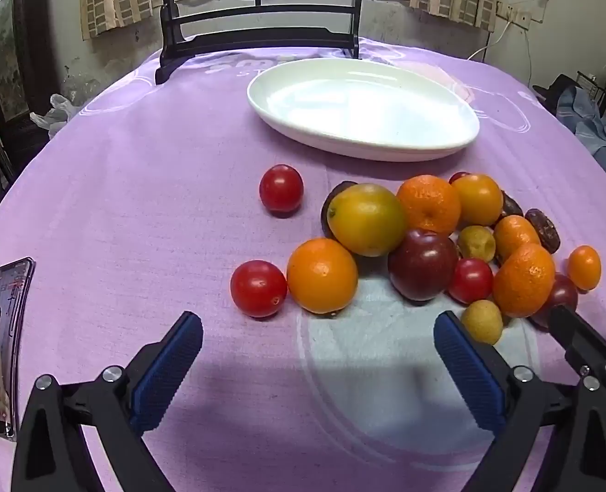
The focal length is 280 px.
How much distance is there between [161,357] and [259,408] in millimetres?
66

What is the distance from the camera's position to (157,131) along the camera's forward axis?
0.269 m

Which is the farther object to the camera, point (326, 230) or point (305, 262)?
point (326, 230)

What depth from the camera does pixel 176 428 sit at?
11.1cm

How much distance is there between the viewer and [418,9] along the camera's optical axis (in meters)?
0.733

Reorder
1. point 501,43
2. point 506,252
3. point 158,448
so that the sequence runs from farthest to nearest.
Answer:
1. point 501,43
2. point 506,252
3. point 158,448

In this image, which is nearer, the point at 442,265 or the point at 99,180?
the point at 442,265

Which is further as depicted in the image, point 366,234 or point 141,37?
point 141,37

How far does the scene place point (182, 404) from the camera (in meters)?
0.119

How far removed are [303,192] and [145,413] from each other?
163 mm

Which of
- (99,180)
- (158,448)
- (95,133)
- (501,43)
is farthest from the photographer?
(501,43)

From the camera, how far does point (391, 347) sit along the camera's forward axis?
140mm

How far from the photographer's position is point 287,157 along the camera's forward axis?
0.782 feet

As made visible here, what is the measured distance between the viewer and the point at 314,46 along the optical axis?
414mm

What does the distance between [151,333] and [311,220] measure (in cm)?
12.8

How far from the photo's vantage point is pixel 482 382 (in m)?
0.066

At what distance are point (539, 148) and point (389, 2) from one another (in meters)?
0.904

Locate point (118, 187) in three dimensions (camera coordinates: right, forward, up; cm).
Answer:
(-16.9, 21.5, 5.1)

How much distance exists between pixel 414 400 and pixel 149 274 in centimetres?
17.3

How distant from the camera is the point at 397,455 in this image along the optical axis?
0.103 metres

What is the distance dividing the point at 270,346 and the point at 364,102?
0.954ft

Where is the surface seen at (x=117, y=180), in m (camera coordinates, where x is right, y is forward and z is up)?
(-0.176, 0.220, 0.060)

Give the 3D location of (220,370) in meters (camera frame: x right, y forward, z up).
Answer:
(-0.043, 0.133, -0.065)
